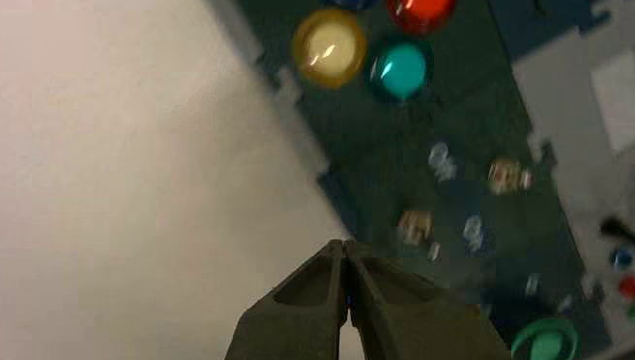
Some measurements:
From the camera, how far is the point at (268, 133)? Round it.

about 28 centimeters

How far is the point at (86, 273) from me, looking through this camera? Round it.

about 29 centimeters

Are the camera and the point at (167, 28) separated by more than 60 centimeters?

no

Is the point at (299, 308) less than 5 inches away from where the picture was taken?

yes

